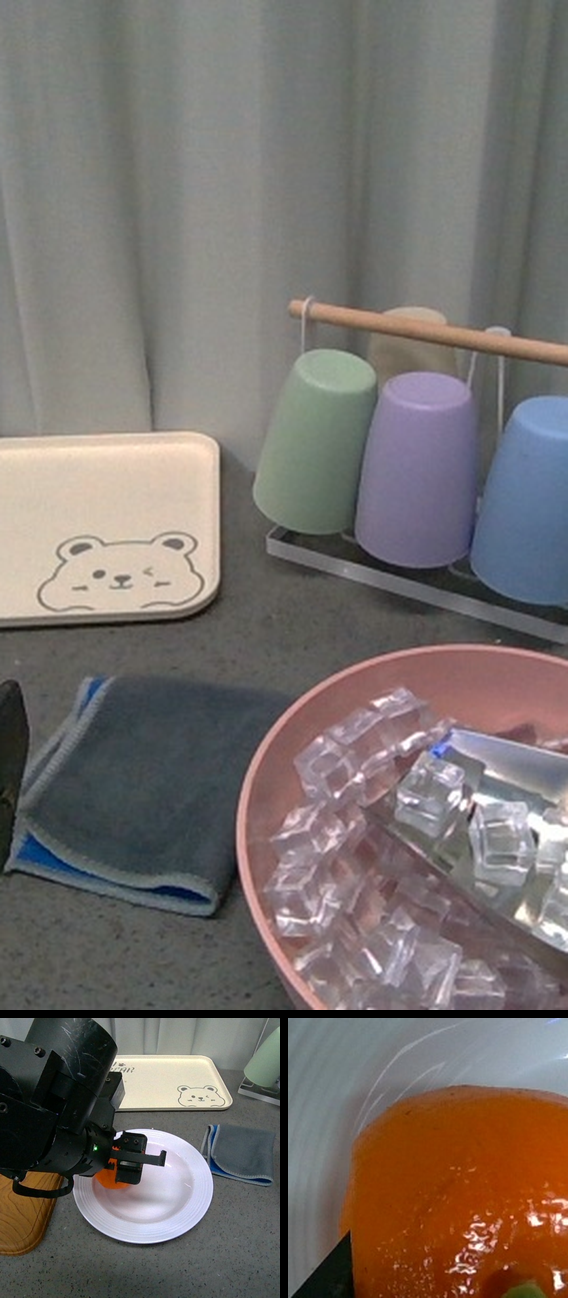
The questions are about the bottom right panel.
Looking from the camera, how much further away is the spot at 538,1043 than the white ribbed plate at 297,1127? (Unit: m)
It's 0.024 metres farther away.
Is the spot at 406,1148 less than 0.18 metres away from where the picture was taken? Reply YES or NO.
YES
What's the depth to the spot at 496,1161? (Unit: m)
The camera is 0.084 metres from the spot at 496,1161.
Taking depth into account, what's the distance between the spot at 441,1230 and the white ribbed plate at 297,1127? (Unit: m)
It's about 0.070 metres.
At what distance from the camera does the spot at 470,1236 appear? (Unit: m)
About 0.080 metres from the camera.
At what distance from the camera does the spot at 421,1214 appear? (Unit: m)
The depth is 0.082 metres.
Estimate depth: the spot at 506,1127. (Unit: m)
Approximately 0.088 metres.
